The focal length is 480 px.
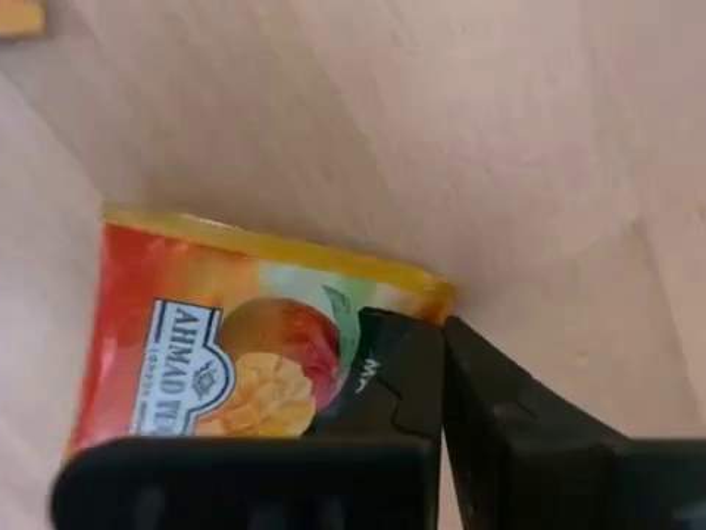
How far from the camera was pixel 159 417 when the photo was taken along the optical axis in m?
0.099

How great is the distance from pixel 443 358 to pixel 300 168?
0.149 ft

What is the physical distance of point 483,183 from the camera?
0.098 metres

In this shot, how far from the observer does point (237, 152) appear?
0.093 m

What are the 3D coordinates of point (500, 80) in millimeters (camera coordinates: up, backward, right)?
(36, -90, 29)

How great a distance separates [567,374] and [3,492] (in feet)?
0.459

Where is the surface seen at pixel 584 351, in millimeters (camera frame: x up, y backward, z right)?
(-22, -118, 60)

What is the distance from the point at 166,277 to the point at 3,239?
0.032 meters

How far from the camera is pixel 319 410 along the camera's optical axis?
103 millimetres

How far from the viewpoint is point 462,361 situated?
0.264 ft

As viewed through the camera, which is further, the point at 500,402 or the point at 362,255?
the point at 362,255

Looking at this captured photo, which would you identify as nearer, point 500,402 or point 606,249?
point 500,402

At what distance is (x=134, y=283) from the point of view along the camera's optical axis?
0.093 meters

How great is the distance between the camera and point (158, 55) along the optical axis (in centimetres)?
8.5

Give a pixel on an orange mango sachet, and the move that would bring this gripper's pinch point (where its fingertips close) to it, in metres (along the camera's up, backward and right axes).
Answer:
(224,367), offset (-0.002, 0.010, -0.046)

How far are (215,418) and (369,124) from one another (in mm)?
66

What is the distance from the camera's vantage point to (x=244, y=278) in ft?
0.310
